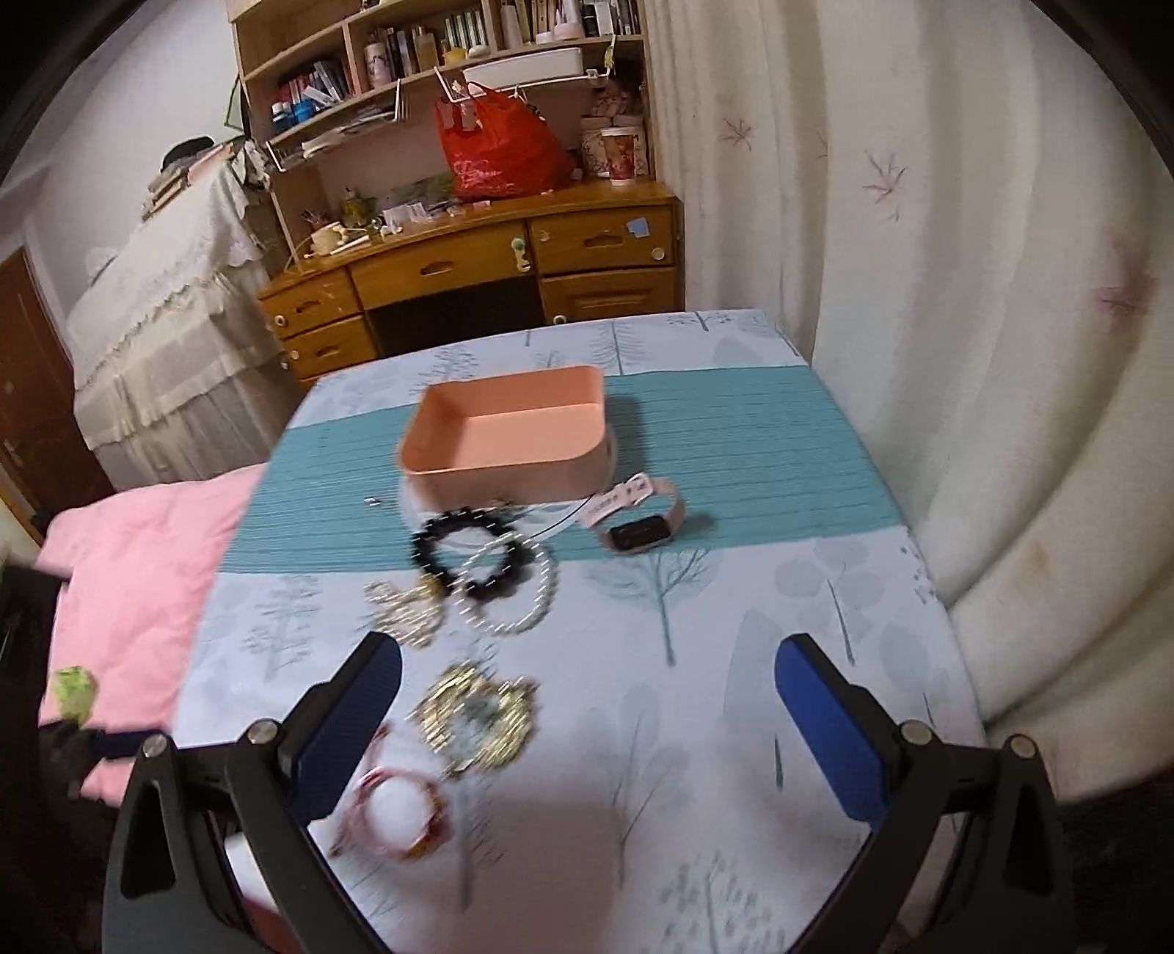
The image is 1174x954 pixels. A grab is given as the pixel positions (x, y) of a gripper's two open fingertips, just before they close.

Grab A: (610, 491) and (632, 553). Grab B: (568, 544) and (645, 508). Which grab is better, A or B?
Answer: A

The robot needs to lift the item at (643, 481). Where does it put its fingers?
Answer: [[581, 545], [682, 491]]

